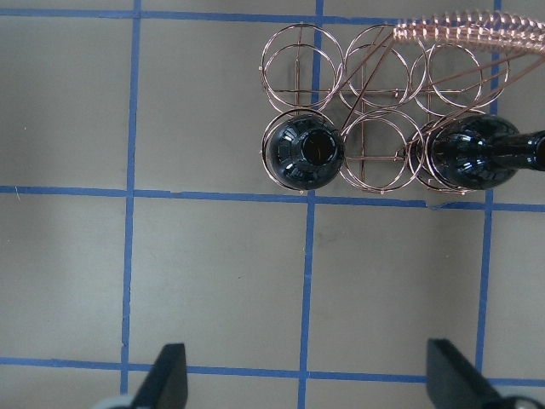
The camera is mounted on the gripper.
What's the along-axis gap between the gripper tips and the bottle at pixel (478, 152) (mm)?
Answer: 195 mm.
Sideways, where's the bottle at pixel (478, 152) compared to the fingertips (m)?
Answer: 0.167 m right.
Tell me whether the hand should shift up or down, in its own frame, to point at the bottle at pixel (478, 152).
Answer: Up.
